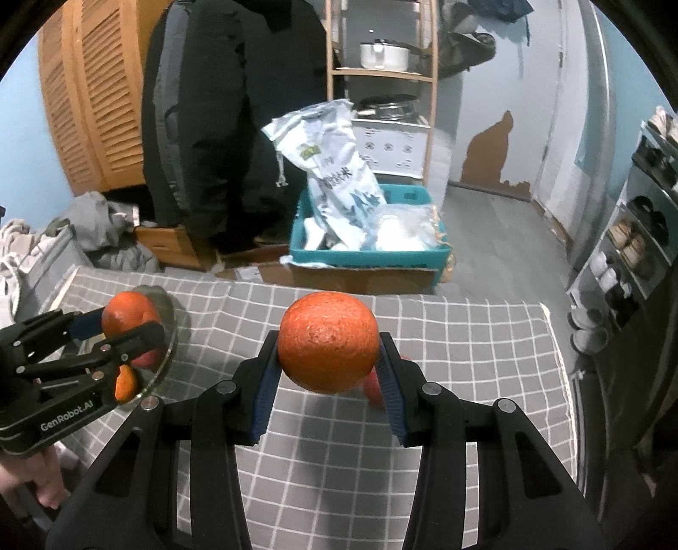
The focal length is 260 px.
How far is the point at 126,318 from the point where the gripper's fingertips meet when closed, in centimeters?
13.1

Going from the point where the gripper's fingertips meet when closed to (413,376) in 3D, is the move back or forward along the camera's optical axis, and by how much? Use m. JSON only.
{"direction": "back", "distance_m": 0.049}

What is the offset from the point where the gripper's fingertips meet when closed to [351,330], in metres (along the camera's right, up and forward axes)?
(0.007, 0.016, -0.036)

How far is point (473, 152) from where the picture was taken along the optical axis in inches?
51.20

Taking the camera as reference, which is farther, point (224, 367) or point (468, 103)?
point (468, 103)

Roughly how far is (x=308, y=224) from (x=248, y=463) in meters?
0.544

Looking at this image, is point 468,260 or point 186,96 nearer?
point 186,96

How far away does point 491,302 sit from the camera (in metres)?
0.384

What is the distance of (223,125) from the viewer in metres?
0.485

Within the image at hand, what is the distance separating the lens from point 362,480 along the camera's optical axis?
24.0 cm

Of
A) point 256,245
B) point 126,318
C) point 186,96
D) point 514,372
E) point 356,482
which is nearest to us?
point 126,318

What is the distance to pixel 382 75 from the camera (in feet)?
1.796

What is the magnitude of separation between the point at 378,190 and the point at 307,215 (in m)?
0.201

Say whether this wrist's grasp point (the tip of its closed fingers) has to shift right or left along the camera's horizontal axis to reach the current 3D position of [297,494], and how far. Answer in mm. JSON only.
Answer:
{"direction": "left", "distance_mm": 37}

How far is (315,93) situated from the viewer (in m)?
0.581

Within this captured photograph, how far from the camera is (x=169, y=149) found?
519mm

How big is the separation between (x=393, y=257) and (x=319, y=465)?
0.414 meters

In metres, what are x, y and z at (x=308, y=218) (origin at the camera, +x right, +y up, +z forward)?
(-0.051, 0.146, 0.672)

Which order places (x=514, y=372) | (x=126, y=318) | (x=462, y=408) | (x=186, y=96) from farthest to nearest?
(x=186, y=96)
(x=514, y=372)
(x=126, y=318)
(x=462, y=408)

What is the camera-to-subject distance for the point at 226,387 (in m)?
0.072

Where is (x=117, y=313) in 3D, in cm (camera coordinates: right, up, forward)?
(-13.8, -2.6, 12.8)

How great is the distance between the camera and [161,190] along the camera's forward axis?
2.025ft

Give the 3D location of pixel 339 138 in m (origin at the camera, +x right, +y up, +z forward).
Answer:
(0.027, 0.324, 0.565)

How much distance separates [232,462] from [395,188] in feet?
2.435

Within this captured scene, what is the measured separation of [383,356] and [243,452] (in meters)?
0.288

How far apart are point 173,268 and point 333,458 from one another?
41.05 inches

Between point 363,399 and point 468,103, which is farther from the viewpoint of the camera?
point 468,103
